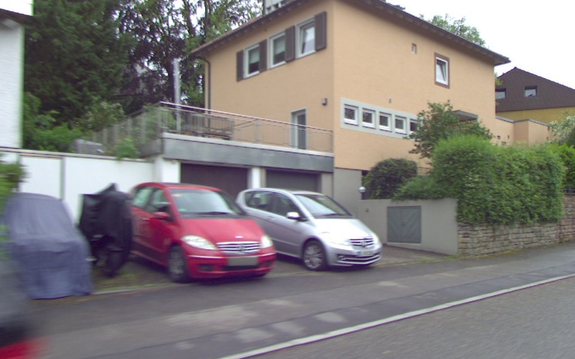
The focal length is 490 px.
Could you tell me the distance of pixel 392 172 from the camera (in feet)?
50.1

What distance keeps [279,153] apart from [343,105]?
11.3 ft

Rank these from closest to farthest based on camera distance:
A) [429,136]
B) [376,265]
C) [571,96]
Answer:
[376,265] → [429,136] → [571,96]

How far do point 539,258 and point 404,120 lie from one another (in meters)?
8.81

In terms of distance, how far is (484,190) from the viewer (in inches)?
530

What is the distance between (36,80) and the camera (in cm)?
2271

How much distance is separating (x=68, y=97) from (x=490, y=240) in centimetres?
1980

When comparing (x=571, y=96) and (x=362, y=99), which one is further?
(x=571, y=96)

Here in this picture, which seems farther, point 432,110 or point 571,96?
point 571,96

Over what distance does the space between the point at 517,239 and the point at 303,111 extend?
8.63 metres

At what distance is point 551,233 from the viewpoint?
16590mm

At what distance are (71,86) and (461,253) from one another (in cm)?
1993

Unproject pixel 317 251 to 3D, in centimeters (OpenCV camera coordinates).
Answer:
(60, 139, 970)

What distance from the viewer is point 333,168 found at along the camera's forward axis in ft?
55.8

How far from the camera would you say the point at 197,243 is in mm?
7682

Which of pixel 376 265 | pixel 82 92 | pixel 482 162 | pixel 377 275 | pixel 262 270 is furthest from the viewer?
pixel 82 92

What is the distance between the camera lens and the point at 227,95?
2244cm

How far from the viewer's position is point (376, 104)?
61.5 ft

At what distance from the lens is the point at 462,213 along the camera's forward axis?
13419 mm

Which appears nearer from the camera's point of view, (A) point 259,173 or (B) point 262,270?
(B) point 262,270

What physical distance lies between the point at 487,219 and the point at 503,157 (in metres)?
1.83

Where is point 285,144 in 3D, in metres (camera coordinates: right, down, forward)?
(-0.09, -1.31, 19.07)

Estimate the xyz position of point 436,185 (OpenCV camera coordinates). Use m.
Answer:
(4.24, 0.18, 13.97)
